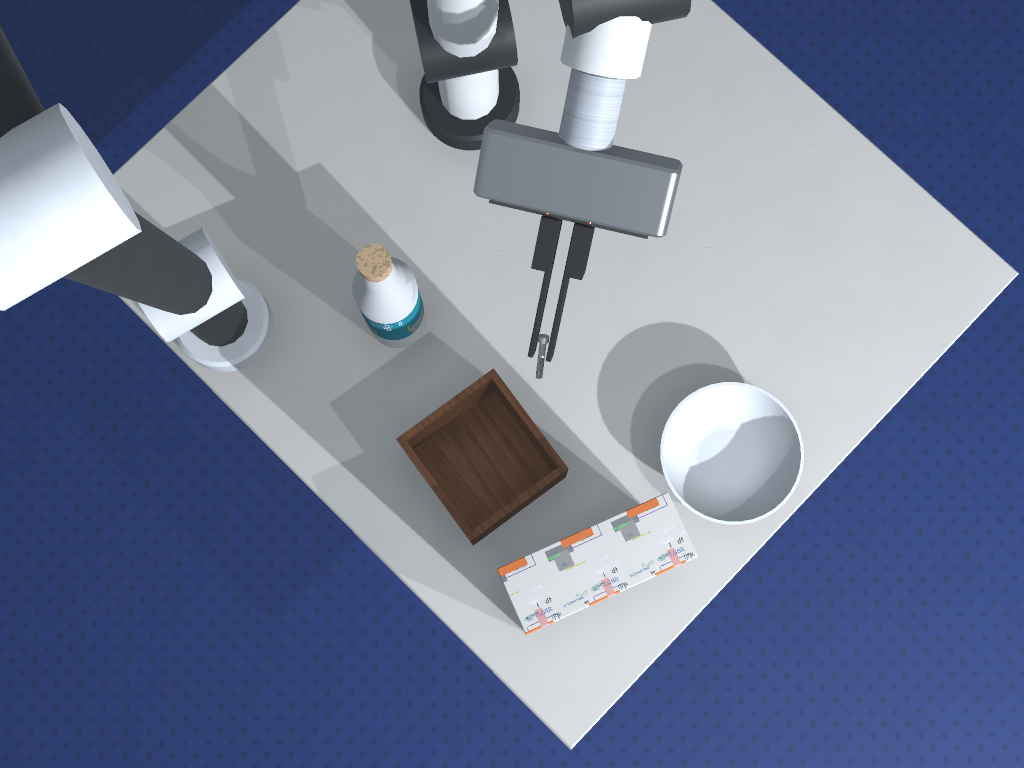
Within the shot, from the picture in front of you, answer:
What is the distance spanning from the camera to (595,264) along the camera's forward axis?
1371 mm

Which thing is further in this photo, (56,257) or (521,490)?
(521,490)

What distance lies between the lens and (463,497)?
132.7 centimetres

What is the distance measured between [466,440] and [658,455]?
196 millimetres

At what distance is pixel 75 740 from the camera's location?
1.912 metres

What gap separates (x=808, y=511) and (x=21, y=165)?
1.526 metres

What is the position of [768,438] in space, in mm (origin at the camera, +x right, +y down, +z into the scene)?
(259, 55, 1328)

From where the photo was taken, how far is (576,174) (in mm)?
1005

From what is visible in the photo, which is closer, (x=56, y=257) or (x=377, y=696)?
(x=56, y=257)

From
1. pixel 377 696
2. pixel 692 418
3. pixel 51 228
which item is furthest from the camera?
pixel 377 696

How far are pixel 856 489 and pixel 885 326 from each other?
26.04 inches

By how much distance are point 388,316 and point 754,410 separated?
38.5 cm

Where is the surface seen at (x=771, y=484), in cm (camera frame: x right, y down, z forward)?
(26.0, 10.1, 131.5)

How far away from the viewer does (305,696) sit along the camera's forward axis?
192.1cm

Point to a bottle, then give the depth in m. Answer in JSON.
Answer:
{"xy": [388, 297], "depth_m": 1.192}

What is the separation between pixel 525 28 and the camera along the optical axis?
1.416 m

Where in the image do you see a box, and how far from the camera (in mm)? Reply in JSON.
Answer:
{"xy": [596, 563], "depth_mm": 1122}

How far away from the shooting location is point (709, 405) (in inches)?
52.26

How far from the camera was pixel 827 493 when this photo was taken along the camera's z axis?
1.968 metres
